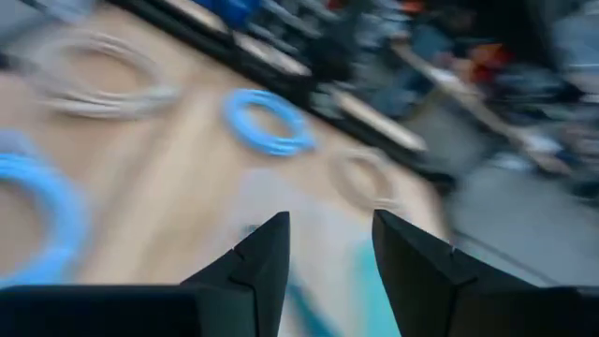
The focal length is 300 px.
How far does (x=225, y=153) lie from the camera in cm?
41.4

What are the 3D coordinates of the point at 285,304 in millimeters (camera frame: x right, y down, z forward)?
(-16, 144, 326)

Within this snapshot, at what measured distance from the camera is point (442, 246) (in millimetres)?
74

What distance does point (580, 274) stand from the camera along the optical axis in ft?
11.385

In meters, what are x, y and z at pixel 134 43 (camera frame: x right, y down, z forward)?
(-0.251, -0.192, 0.453)

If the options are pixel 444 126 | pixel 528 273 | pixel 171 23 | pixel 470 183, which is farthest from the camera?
pixel 444 126

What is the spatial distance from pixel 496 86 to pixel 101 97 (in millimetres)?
2801

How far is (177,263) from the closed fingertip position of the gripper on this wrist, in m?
0.234

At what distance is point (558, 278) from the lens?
307.2 cm

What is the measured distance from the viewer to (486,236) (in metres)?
2.784

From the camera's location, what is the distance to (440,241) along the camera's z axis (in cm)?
7.6

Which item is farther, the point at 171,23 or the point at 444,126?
the point at 444,126

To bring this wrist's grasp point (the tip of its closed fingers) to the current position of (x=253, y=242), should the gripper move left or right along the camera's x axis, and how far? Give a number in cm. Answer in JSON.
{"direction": "left", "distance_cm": 2.3}

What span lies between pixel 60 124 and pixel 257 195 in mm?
228

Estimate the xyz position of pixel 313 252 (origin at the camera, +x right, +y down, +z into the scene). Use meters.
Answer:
(0.016, 0.106, 0.393)

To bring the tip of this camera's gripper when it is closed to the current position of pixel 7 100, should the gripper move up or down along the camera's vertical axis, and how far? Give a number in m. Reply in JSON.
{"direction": "up", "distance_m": 0.088}

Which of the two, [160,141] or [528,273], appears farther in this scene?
[528,273]

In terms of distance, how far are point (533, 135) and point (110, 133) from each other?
3.288 m

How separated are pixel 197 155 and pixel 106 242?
151mm

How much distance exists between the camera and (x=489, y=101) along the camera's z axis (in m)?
2.356

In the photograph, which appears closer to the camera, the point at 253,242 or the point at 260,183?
the point at 253,242

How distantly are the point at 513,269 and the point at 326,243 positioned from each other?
118.50 inches

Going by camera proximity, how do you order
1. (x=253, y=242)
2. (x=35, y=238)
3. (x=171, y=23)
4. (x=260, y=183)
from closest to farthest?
(x=253, y=242) < (x=35, y=238) < (x=260, y=183) < (x=171, y=23)

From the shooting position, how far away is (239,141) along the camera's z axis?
0.445m

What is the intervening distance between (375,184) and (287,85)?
254 mm

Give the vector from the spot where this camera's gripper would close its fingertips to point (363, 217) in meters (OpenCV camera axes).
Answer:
(0.093, 0.058, 0.388)

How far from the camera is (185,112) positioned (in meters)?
0.423
